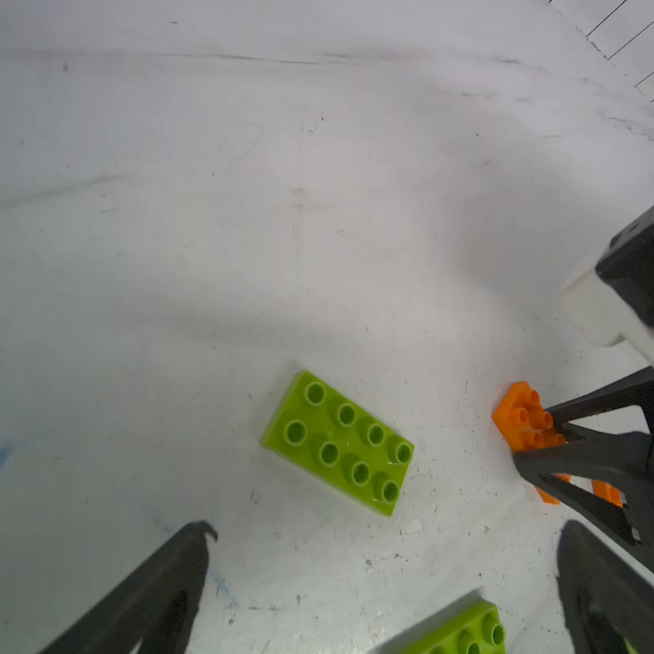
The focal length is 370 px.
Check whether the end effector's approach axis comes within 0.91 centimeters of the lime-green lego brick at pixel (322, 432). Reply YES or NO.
NO
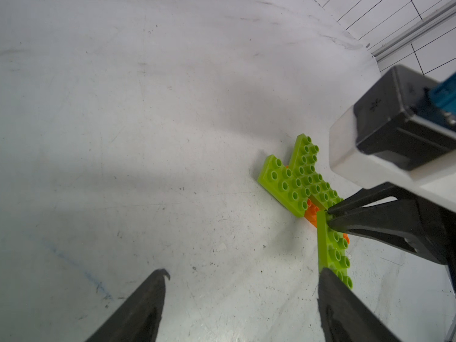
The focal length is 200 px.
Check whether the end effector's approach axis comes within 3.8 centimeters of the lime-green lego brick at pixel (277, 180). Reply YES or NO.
NO
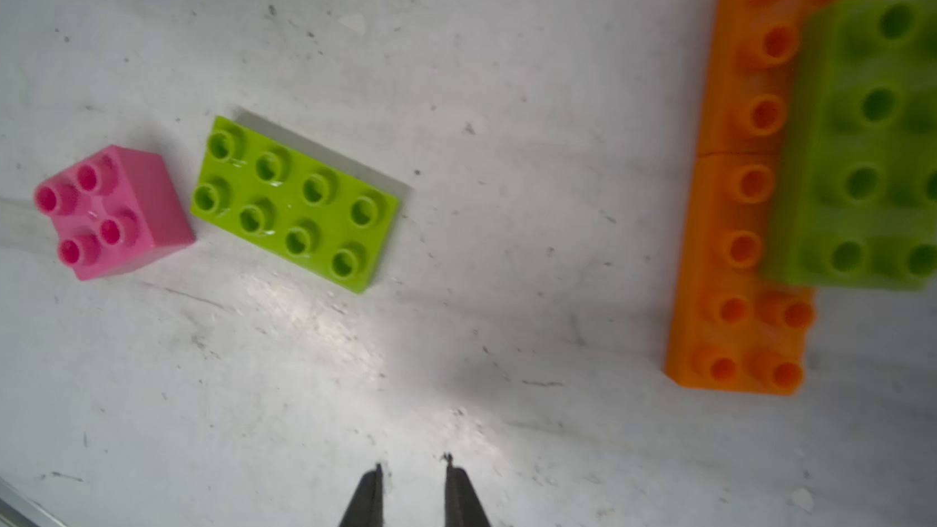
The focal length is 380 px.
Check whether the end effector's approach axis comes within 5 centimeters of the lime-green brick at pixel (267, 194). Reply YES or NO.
NO
